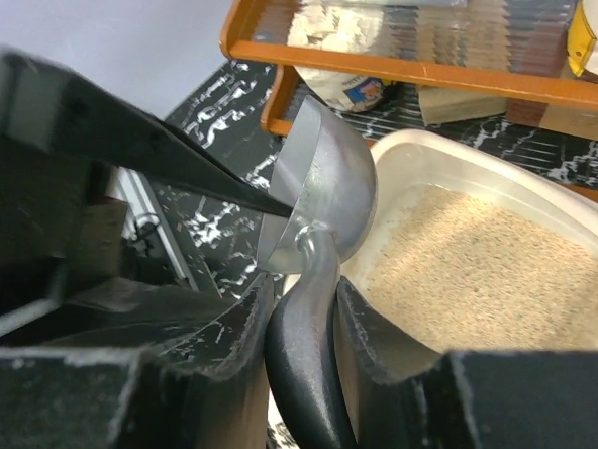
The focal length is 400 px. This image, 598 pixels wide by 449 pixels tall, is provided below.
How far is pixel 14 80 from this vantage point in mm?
103

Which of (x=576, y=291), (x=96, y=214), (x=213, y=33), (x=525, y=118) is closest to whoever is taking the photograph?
(x=96, y=214)

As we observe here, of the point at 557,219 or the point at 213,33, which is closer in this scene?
the point at 557,219

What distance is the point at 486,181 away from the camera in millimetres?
438

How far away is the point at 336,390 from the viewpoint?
0.305 feet

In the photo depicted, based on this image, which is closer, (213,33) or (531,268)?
(531,268)

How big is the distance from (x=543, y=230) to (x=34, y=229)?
18.65 inches

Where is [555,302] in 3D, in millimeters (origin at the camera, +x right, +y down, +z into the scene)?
(279, 85, 418)

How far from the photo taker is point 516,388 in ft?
0.10

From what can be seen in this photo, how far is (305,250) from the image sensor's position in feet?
0.49

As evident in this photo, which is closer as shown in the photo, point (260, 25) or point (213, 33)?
point (260, 25)

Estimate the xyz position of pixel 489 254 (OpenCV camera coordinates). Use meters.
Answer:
(0.221, 0.035, 0.450)

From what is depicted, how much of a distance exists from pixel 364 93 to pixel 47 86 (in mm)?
452

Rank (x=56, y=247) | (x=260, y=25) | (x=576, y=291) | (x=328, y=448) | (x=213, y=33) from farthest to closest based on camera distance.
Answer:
1. (x=213, y=33)
2. (x=260, y=25)
3. (x=576, y=291)
4. (x=56, y=247)
5. (x=328, y=448)

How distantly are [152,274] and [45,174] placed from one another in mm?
511

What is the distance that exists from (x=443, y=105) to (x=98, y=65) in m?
0.53

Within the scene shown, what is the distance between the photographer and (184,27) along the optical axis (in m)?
0.65

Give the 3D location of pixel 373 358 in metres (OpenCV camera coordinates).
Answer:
(0.014, 0.025, 0.072)

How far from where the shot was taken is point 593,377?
0.03 metres

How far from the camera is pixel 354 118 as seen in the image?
0.57 meters

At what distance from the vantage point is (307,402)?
90mm

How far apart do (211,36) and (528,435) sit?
0.76 meters

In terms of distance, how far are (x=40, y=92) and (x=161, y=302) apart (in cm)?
10.5
